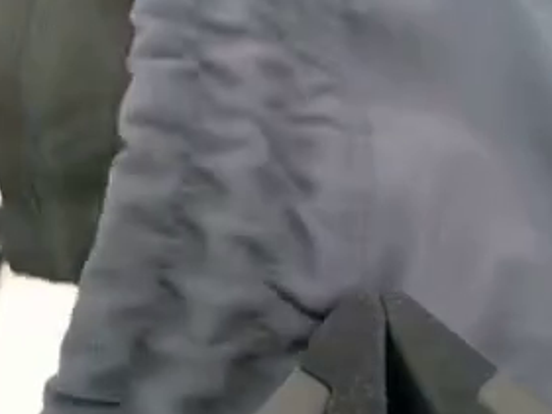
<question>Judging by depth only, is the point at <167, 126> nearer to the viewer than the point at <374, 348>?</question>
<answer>No</answer>
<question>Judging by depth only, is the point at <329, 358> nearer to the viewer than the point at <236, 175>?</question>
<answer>Yes</answer>
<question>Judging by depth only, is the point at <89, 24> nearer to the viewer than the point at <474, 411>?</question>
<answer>No</answer>
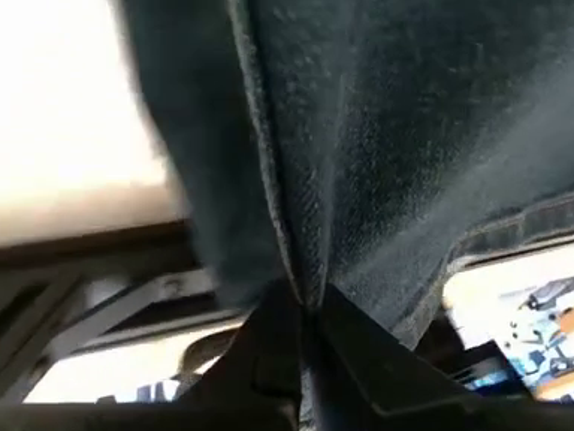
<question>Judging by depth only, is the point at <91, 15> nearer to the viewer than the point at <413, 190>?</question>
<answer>Yes</answer>
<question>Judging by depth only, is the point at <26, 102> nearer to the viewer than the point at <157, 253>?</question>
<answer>Yes</answer>
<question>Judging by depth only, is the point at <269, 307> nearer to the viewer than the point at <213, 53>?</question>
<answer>Yes</answer>
